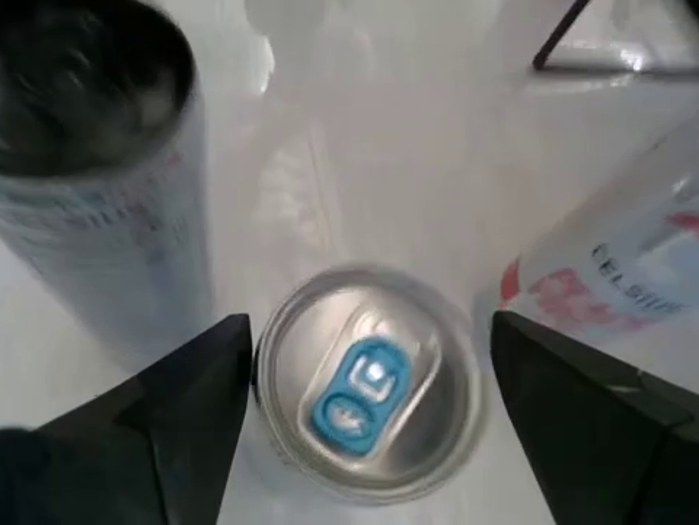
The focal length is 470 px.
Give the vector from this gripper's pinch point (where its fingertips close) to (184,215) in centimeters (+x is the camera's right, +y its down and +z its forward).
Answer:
(-4.8, -3.0, 0.7)

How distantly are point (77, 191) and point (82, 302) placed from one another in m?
0.060

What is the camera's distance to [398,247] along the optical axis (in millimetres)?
273

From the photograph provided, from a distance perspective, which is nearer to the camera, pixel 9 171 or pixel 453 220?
pixel 9 171

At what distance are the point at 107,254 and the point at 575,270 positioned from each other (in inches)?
6.70

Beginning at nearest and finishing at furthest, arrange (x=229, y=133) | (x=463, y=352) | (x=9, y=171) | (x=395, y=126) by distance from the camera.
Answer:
(x=9, y=171), (x=463, y=352), (x=229, y=133), (x=395, y=126)

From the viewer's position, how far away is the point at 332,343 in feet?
0.314

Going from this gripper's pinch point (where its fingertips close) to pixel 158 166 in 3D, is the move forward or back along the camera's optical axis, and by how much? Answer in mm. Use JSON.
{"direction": "back", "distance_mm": 18}

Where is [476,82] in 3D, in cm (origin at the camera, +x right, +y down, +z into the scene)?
(9.3, -13.1, 34.9)

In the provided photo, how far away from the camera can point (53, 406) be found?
0.201 metres

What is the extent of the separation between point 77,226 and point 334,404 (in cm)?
6.2

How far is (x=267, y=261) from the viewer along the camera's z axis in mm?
252

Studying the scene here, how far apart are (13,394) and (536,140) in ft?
1.111

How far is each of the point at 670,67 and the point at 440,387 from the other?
0.444 meters

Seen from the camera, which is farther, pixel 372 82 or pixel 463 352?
pixel 372 82

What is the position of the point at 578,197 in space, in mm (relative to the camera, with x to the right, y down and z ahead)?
(153, -43, 320)

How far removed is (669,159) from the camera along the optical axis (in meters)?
0.151

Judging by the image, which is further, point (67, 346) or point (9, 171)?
point (67, 346)

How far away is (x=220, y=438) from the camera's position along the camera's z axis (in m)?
0.084

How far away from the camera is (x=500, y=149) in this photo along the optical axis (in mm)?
324

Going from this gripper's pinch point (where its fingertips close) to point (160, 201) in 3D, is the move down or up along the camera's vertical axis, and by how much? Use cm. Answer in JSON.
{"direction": "up", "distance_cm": 3.1}

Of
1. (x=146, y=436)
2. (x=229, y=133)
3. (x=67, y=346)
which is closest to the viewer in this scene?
(x=146, y=436)

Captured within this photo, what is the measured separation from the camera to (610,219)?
0.173 metres

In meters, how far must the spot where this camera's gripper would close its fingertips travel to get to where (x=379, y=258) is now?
0.159

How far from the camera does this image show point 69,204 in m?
0.086

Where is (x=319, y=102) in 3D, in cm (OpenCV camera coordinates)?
(-2.0, -10.4, 30.9)

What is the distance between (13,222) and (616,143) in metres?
0.378
